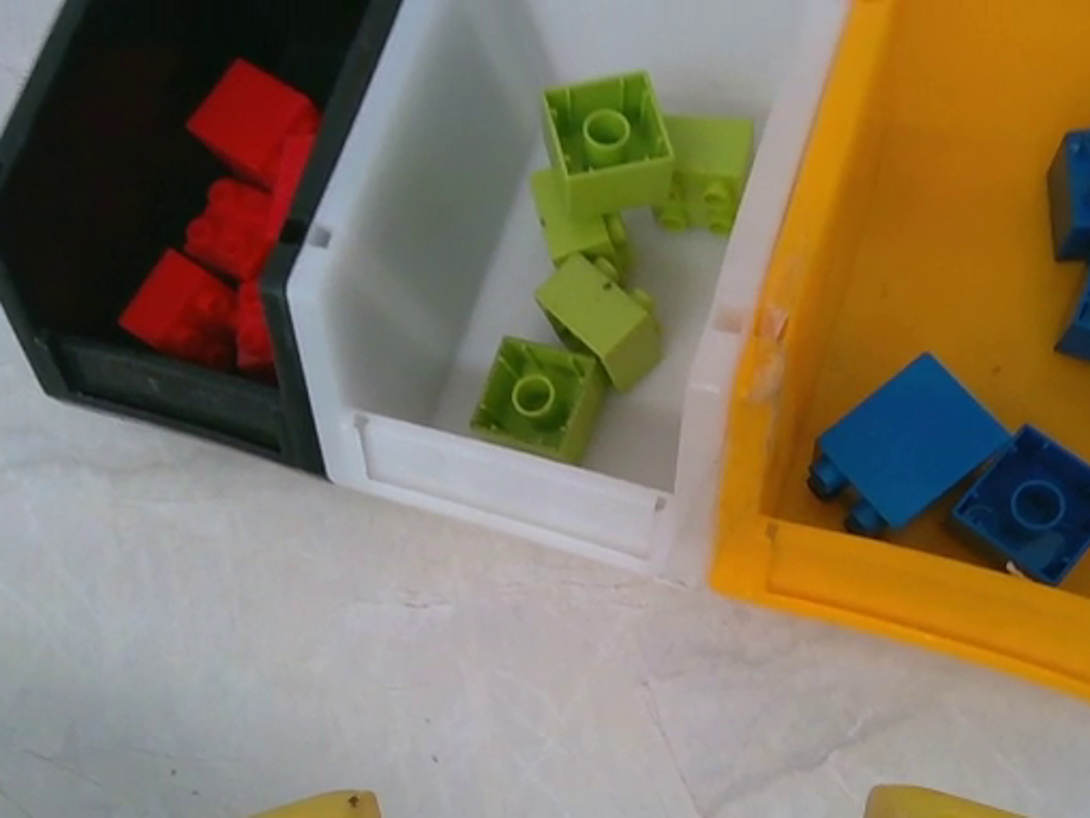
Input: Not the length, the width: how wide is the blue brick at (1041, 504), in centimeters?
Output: Around 3.1 cm, I'd say.
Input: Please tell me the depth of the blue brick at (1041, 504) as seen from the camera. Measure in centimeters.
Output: It's 21.8 cm away.
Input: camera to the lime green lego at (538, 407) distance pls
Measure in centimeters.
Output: 26.4 cm or so.
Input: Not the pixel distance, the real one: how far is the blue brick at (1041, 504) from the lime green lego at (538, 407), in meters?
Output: roughly 0.146 m
